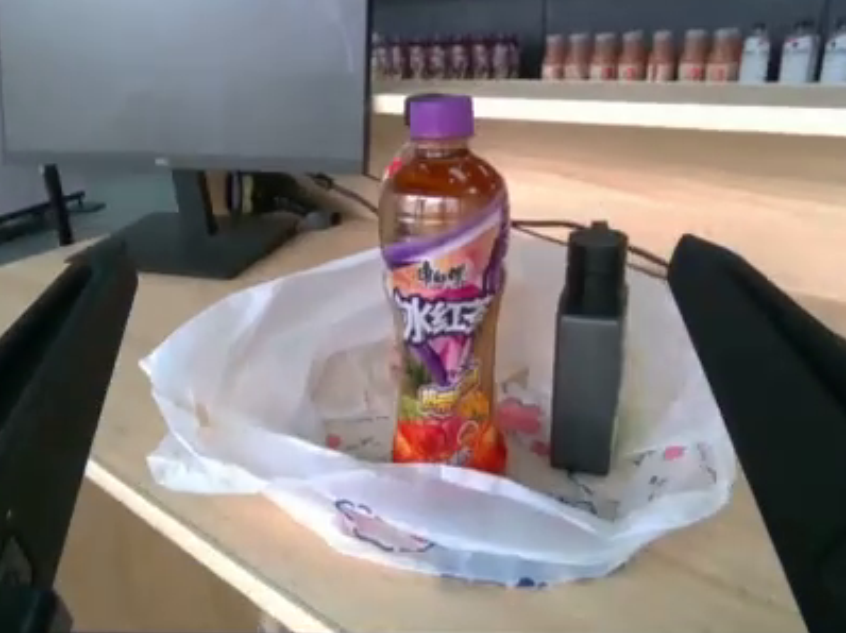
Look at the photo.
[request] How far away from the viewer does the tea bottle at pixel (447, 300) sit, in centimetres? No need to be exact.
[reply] 33
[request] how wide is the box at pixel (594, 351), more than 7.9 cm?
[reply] Nope.
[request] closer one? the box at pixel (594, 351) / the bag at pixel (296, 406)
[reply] box
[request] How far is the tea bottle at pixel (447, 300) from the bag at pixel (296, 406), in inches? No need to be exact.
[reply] 8
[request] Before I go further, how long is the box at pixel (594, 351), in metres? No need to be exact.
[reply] 0.15
